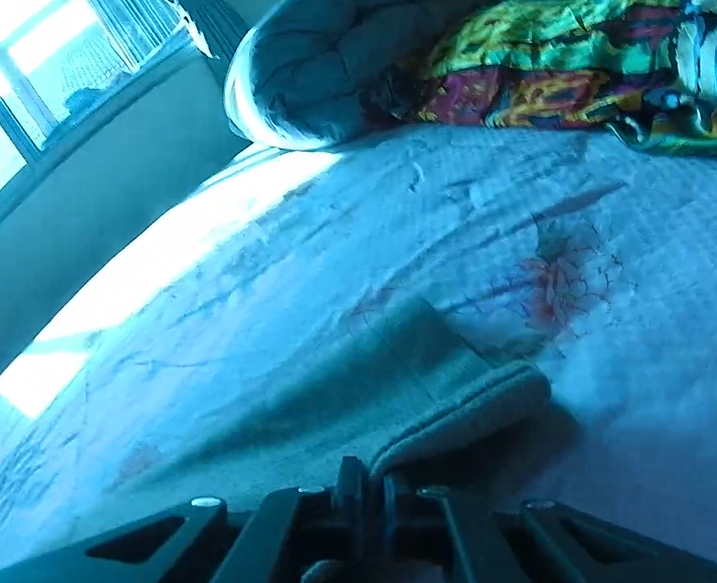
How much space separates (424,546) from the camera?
0.084m

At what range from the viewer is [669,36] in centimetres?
29.2

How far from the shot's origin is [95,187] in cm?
155.2

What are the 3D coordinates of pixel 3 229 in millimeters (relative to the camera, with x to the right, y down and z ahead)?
(-1306, -278, 1435)

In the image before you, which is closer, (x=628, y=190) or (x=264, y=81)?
(x=628, y=190)

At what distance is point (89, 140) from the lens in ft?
4.977

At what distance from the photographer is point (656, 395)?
0.159m

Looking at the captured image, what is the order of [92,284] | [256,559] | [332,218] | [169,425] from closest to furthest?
1. [256,559]
2. [169,425]
3. [332,218]
4. [92,284]

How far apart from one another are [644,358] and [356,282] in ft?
0.709

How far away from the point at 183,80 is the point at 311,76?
1190 millimetres

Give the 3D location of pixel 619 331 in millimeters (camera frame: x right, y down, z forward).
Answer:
(118, 15, 196)

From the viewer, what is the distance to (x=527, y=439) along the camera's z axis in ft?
0.538

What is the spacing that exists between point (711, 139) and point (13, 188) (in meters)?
1.961

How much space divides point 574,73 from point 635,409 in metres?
0.356

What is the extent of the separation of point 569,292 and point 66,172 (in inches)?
70.13

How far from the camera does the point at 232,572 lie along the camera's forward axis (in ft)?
0.197

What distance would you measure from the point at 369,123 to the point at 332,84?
8.4 centimetres

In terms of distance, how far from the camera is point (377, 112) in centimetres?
67.3

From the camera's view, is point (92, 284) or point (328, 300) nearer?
point (328, 300)

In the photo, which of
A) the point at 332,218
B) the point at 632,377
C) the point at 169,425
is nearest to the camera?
the point at 632,377

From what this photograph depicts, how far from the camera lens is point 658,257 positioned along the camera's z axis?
0.719ft

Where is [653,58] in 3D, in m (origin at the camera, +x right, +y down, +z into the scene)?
(0.240, -0.205, 0.318)

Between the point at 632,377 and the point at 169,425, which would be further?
the point at 169,425
